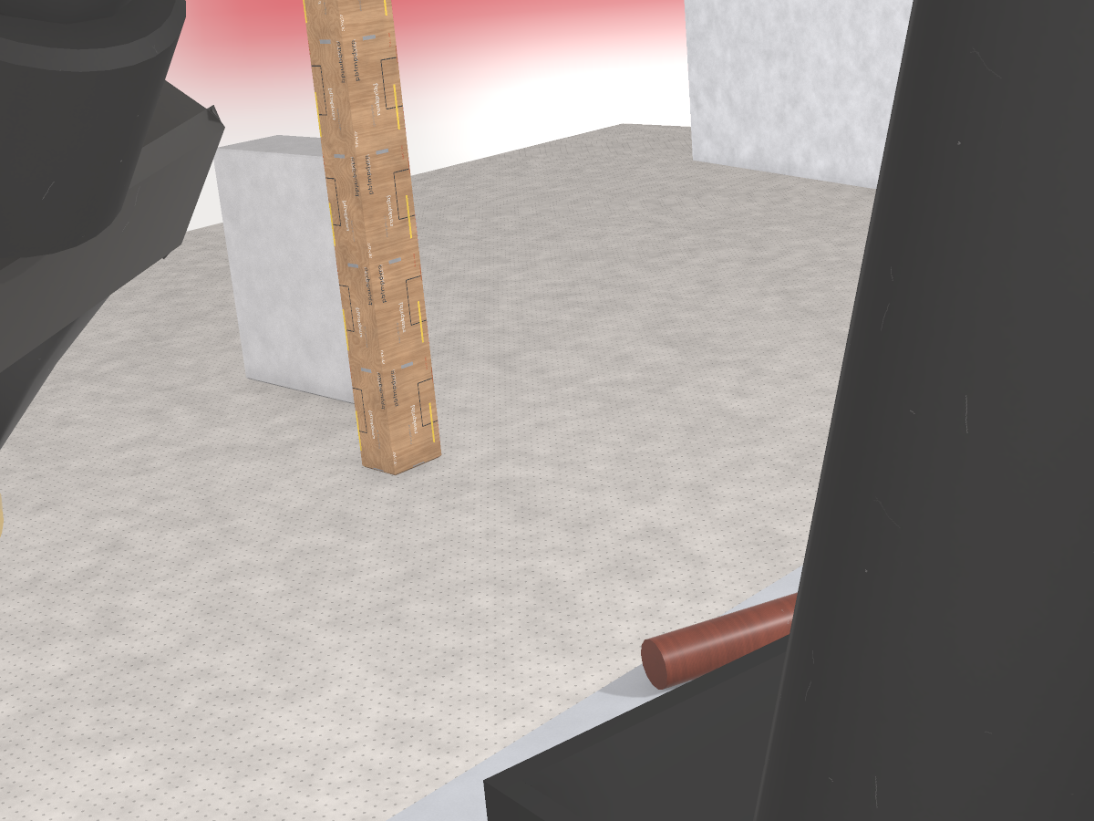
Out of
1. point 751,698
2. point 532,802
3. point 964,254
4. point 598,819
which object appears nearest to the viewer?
point 964,254

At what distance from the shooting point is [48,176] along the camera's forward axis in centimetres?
32.1

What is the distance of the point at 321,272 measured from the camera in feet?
10.428

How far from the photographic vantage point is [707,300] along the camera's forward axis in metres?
3.787

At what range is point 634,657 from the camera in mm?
2080

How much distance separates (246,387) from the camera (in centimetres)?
341.7

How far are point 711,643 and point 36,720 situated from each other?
1.531 metres

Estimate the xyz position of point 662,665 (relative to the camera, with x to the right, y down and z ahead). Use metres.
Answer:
(0.054, 0.120, 0.739)

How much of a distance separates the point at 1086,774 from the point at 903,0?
4.708 metres

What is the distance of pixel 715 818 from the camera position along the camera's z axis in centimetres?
51.7

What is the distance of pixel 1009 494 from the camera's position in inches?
6.51

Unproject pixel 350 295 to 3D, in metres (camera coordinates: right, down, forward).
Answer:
(-0.343, -0.201, 2.747)

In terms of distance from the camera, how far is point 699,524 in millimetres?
2488

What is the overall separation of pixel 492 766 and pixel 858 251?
11.773 feet

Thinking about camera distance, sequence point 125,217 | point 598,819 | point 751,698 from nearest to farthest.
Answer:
point 125,217 < point 598,819 < point 751,698

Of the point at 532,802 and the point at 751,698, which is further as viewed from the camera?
the point at 751,698

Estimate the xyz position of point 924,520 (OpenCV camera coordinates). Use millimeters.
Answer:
(41, 12, 172)

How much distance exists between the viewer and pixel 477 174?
18.894ft

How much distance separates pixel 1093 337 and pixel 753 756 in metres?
0.387

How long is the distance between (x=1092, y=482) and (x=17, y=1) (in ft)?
0.742

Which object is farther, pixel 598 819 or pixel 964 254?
pixel 598 819

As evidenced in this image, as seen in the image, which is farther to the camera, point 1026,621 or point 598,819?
point 598,819

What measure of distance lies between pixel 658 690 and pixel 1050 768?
1.898ft
